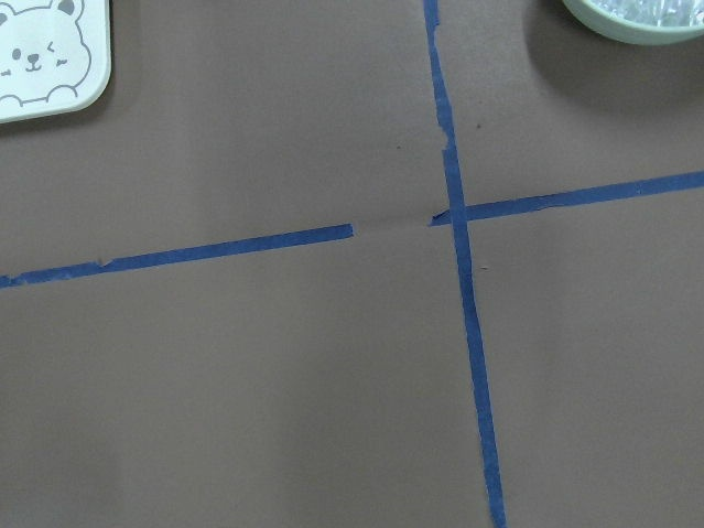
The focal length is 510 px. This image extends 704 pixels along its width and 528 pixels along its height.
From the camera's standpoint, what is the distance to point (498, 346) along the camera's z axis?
0.33 meters

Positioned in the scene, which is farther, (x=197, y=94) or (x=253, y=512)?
(x=197, y=94)

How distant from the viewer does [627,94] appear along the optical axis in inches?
12.86

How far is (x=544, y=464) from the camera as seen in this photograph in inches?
12.69

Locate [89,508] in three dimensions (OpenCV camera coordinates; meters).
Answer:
(-0.194, 0.181, 0.376)

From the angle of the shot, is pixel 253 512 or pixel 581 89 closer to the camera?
pixel 581 89

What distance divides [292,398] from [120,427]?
0.13 meters

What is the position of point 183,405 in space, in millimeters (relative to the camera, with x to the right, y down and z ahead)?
(-121, 102, 368)

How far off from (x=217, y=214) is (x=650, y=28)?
0.29m

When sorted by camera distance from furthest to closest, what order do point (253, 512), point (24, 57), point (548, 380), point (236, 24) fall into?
point (24, 57)
point (236, 24)
point (253, 512)
point (548, 380)

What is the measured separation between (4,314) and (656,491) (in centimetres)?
47.7

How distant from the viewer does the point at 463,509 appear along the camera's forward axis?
0.33 metres

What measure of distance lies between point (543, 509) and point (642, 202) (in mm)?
204

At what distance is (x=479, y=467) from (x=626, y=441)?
0.09m

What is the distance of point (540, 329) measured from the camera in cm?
32.7

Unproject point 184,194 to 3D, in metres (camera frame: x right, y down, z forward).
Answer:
(-0.124, -0.051, 0.377)

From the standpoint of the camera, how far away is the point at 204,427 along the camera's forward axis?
0.36 m

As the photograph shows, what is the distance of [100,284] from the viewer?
385mm

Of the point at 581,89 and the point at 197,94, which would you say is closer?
the point at 581,89

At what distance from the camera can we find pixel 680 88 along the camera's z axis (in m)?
0.32

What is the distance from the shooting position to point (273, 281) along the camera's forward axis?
0.36 meters

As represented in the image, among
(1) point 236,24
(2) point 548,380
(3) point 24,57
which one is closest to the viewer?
(2) point 548,380

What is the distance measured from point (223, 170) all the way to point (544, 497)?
1.017 ft
